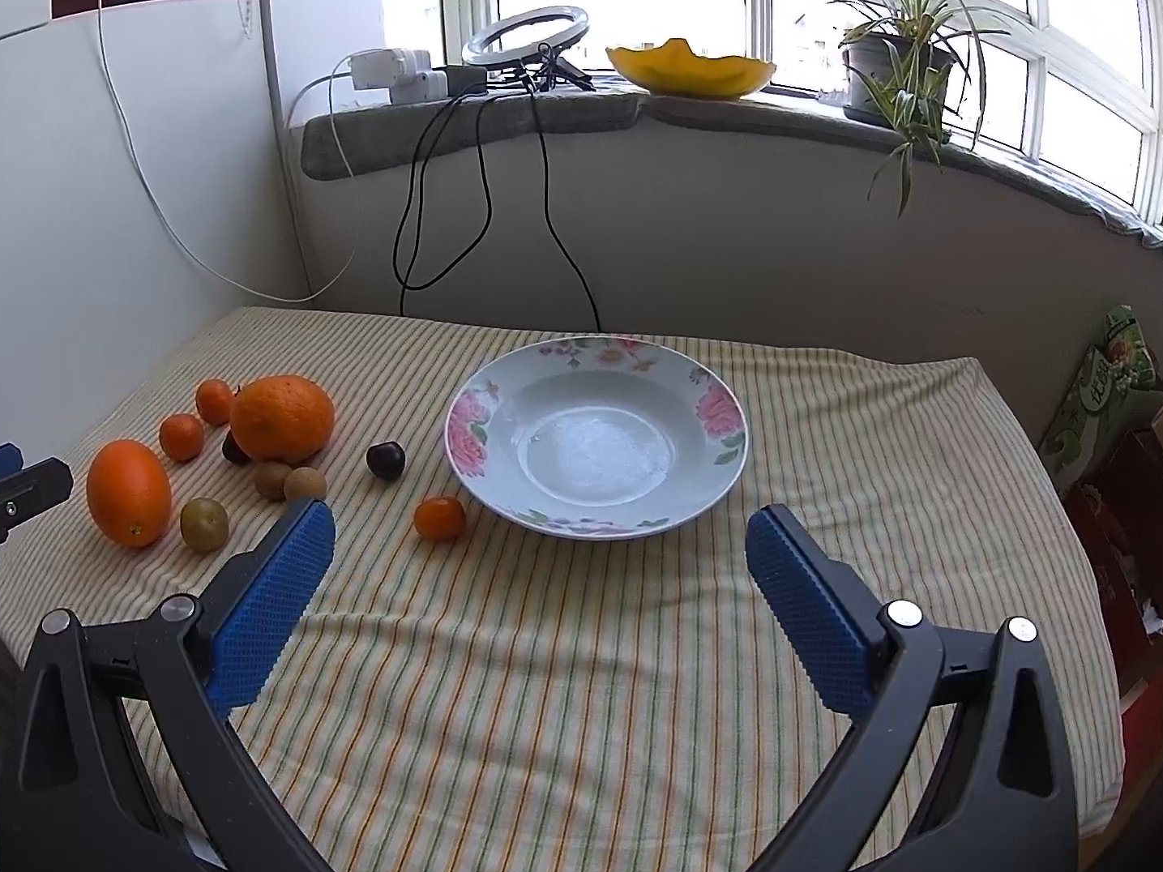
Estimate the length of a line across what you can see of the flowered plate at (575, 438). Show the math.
Actual size ≈ 17.6 cm
Edge pixels: (445, 438), (746, 438)
Size in pixels = 746 − 445 = 301 px
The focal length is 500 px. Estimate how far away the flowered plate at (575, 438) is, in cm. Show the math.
Distance from the camera = focal length × actual size / size in pixels = 500 × 17.6 / 301 = 29.2 cm
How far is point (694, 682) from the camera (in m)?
0.180
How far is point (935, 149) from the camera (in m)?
0.284
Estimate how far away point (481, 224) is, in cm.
55.5
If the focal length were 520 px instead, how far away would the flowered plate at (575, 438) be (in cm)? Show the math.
Distance from the camera = focal length × actual size / size in pixels = 520 × 17.6 / 301 = 30.4 cm
